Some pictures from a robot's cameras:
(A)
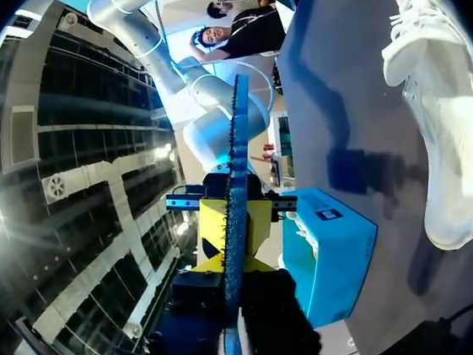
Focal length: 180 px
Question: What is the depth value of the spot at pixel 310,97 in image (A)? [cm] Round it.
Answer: Roughly 53 centimeters from the viewpoint.

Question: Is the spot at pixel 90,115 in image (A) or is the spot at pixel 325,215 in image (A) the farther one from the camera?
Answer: The spot at pixel 90,115 in image (A), I'd say.

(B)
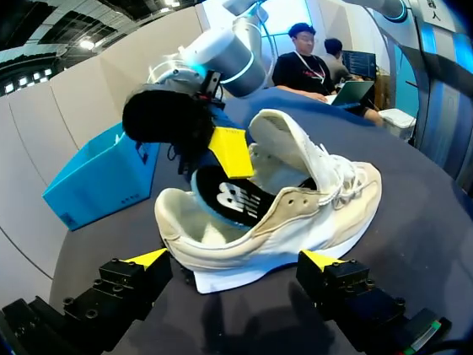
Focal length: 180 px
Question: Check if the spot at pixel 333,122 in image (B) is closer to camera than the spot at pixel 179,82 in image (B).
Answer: no

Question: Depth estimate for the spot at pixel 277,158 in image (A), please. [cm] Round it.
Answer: Roughly 168 centimeters from the viewpoint.

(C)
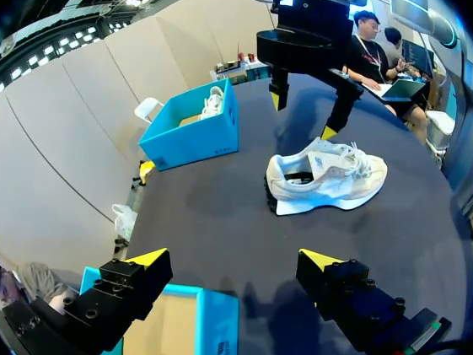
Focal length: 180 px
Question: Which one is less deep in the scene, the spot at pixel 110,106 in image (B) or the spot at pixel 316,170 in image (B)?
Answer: The spot at pixel 316,170 in image (B) is closer.

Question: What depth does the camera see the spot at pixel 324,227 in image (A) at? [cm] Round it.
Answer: Roughly 31 centimeters.

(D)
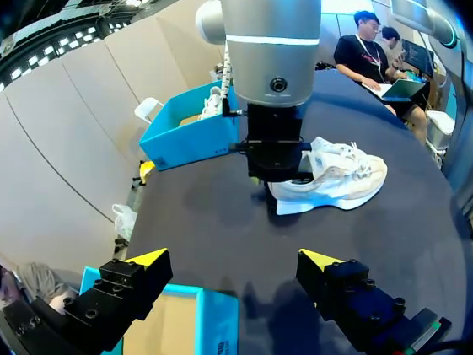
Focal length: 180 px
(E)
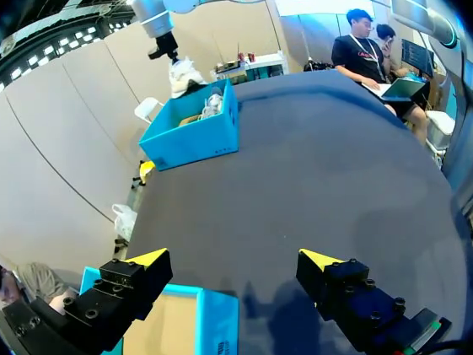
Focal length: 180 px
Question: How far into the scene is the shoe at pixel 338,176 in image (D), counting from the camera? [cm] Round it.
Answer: Depth: 28 centimeters.

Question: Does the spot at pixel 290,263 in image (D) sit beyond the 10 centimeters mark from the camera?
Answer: yes

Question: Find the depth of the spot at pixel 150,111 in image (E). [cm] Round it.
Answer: About 169 centimeters from the camera.

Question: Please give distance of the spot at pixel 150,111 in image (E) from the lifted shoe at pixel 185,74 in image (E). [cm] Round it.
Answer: About 147 centimeters.

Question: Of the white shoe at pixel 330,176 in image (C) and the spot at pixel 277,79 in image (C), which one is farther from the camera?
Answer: The white shoe at pixel 330,176 in image (C) is deeper.

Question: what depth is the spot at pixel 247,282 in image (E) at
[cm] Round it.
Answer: It's roughly 29 centimeters from the lens.

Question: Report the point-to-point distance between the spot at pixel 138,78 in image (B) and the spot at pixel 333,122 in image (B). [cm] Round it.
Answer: That's roughly 243 centimeters.

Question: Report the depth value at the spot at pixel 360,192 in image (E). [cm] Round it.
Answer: The depth is 34 centimeters.

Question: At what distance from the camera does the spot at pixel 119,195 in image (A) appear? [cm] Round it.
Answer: It's 433 centimeters away.

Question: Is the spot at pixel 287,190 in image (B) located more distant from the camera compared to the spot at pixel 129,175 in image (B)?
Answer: no

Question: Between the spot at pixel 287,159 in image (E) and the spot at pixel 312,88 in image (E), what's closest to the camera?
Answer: The closer one is the spot at pixel 287,159 in image (E).

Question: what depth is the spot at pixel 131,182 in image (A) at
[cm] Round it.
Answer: 486 centimeters, roughly.

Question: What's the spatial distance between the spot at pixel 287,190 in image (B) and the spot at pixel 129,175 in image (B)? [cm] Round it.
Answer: Somewhere around 32 centimeters.

